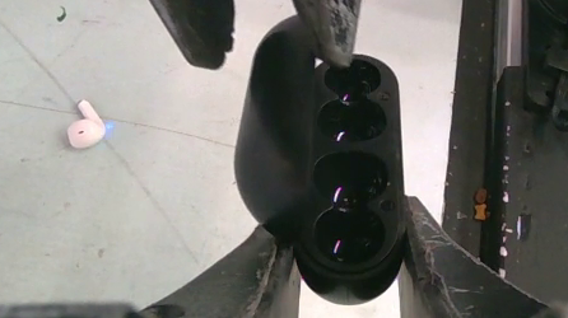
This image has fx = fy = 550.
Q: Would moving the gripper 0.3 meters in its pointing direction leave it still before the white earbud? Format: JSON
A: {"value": false}
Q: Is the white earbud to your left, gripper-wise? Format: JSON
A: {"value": true}
